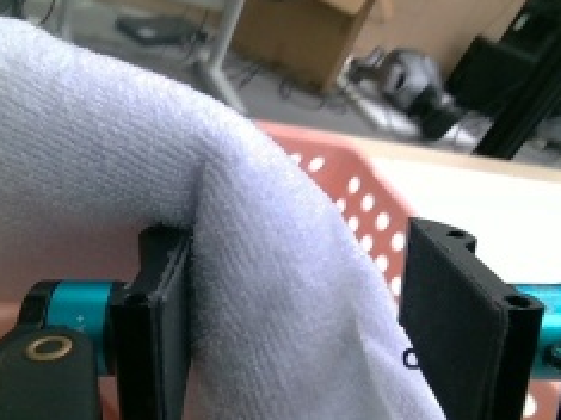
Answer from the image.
The range from the camera to pixel 533,270 is 0.5 meters.
The distance between the lens and pixel 237,153 is 0.1 meters.
Relative to the camera, pixel 483,22 sits at a depth of 3.3 meters.
From the look of it, pixel 461,1 is 3.1 meters from the camera.
